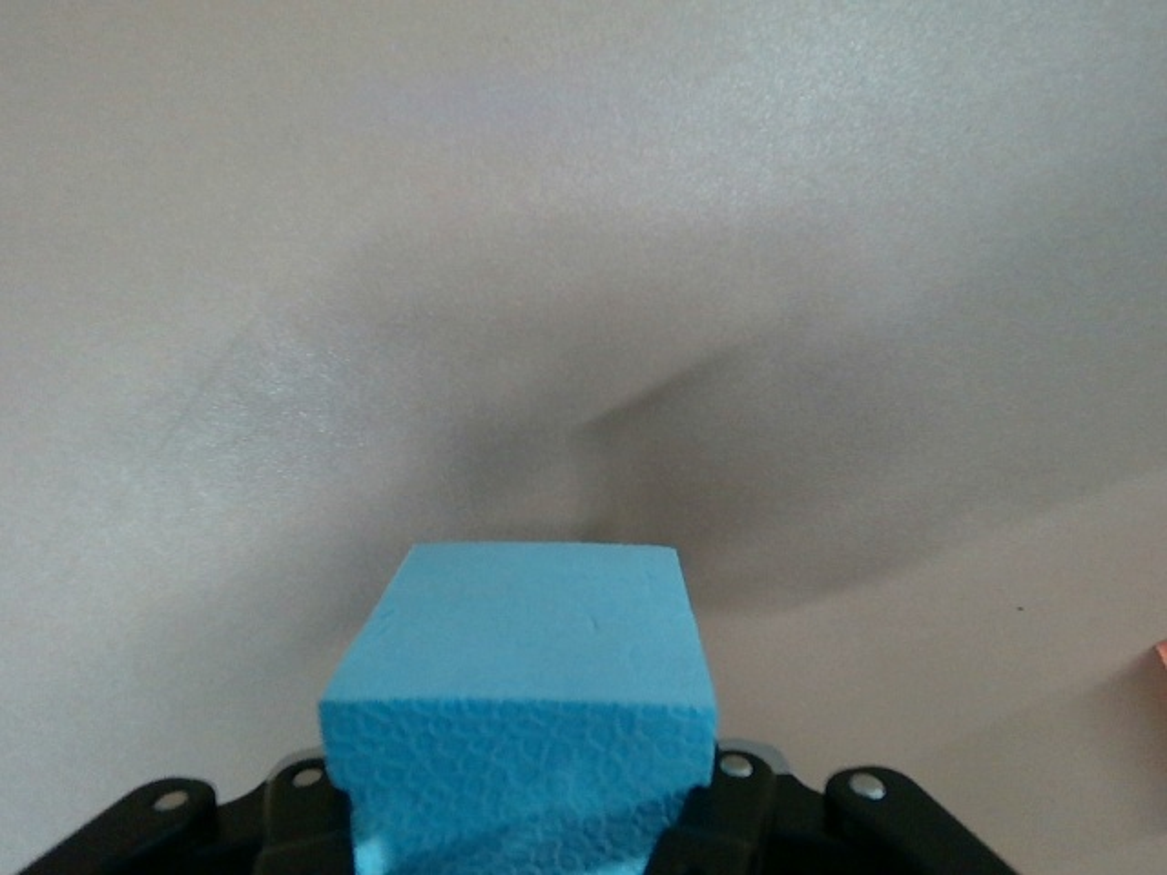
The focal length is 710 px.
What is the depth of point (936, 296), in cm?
18.3
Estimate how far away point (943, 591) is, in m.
0.21
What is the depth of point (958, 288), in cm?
18.2
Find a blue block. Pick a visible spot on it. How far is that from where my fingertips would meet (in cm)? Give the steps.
Where the fingertips would meet: at (541, 697), depth ≈ 16.4 cm
Blue block: at (520, 710), depth ≈ 10.0 cm
Ahead = object depth − fingertip depth = 10.0 − 16.4 = -6.4 cm
Right of the fingertips ≈ 0.1 cm
Down from the fingertips ≈ -2.1 cm
Distance = √(ahead² + right² + down²) = √((-6.4)² + 0.1² + (-2.1)²) = 6.7 cm
